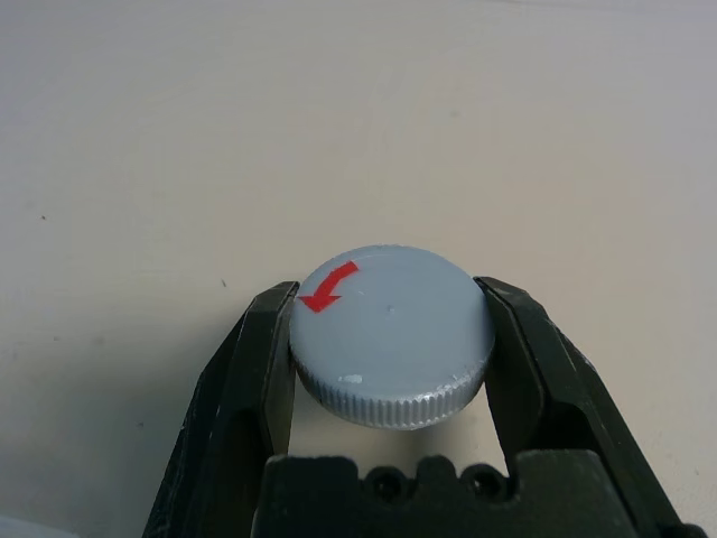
Q: Ignore everything else; how wide is the cap in centimeters? No need to be exact. Format: JSON
A: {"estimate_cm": 5}
Q: What is the true 3D distance from the red arrow to the cap in centimeters? No need to be exact. Format: JSON
A: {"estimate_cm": 2}
Q: Estimate how far from the lens the red arrow is. In centimeters, please. No need to be exact. Format: JSON
A: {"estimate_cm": 11}
